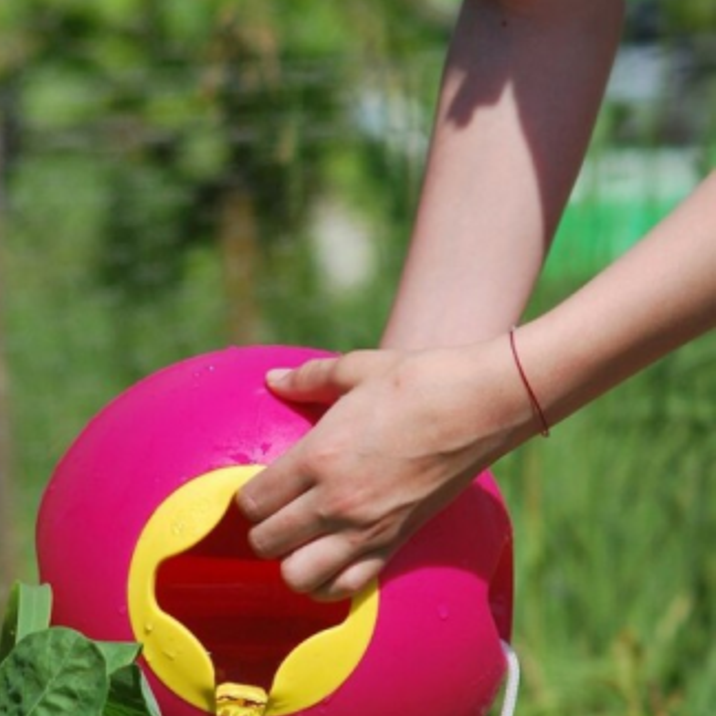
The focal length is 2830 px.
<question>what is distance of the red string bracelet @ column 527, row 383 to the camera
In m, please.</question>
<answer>That's 1.331 meters.</answer>
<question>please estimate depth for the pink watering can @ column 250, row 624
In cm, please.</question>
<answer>That's 146.9 centimeters.</answer>
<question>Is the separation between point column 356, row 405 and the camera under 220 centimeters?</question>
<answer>yes</answer>
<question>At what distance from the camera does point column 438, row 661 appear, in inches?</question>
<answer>54.5 inches, roughly.</answer>
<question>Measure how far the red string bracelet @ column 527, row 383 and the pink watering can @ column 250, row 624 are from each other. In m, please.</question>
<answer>It's about 0.220 meters.</answer>
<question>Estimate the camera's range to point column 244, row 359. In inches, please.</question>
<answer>About 55.9 inches from the camera.</answer>
